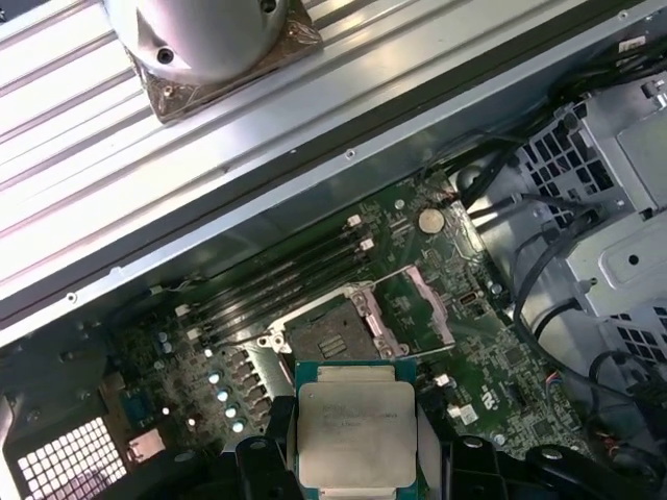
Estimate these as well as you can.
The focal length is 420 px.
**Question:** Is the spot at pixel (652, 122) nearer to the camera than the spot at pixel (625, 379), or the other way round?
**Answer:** The spot at pixel (652, 122)

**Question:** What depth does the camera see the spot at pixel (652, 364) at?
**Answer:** Around 0.303 m

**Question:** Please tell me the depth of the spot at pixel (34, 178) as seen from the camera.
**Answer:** Around 0.363 m

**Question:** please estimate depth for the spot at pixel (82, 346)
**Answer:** Around 0.260 m

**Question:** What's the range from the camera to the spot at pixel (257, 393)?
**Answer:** Around 0.315 m

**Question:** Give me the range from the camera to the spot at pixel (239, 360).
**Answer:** Around 0.316 m

